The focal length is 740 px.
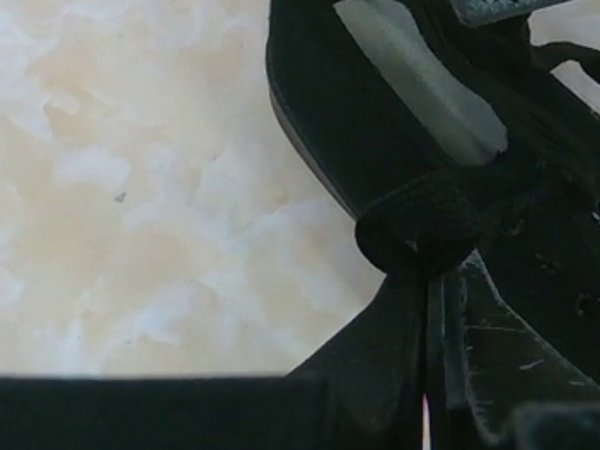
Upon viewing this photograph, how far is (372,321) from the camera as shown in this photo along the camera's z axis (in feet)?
0.34

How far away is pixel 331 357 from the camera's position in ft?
0.30

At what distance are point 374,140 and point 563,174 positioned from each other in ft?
0.17

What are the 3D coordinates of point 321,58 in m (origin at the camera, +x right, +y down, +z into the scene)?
(0.006, -0.046, 0.205)

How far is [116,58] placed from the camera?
0.905 ft

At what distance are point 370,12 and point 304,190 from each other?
64 millimetres

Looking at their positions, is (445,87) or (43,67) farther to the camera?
(43,67)

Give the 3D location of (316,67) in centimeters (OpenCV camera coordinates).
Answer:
(0.5, -4.4, 20.8)

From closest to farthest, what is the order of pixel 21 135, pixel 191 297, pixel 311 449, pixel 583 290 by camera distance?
pixel 311 449, pixel 583 290, pixel 191 297, pixel 21 135

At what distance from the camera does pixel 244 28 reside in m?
0.27

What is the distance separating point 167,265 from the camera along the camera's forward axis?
0.818ft

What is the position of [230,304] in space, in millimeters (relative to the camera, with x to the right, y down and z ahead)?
(-20, 24, 241)

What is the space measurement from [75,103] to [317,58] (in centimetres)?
10.6

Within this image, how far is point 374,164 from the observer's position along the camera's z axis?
0.20 meters

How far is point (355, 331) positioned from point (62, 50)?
216 millimetres

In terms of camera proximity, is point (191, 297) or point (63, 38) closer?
point (191, 297)

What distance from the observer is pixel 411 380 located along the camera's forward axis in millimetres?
84

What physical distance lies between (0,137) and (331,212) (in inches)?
4.68

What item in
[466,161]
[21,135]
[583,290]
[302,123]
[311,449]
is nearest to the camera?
[311,449]

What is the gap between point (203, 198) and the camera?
0.25m

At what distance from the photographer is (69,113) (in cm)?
27.2

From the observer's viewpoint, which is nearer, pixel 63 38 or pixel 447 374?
pixel 447 374

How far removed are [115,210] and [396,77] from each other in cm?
10.6
